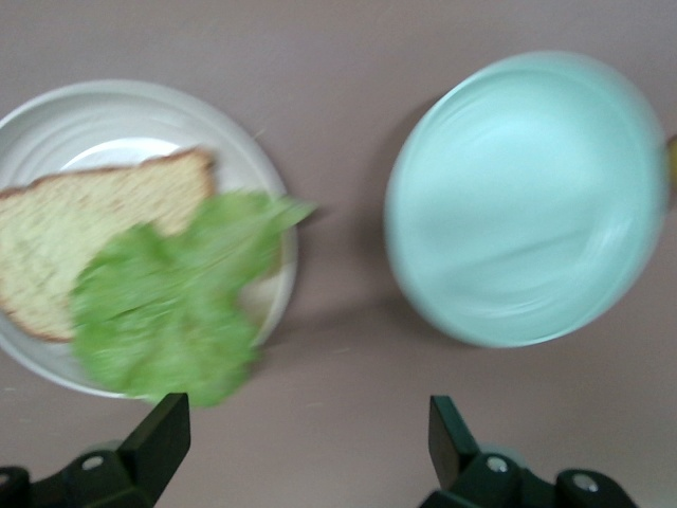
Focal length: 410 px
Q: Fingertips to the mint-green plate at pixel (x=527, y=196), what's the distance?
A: ~23.0 centimeters
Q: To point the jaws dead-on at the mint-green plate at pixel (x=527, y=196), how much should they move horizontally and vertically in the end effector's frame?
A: 15.1 centimeters right, 8.7 centimeters up
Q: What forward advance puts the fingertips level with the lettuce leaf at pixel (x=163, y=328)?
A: ~8.1 centimeters
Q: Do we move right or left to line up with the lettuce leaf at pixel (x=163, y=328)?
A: Left
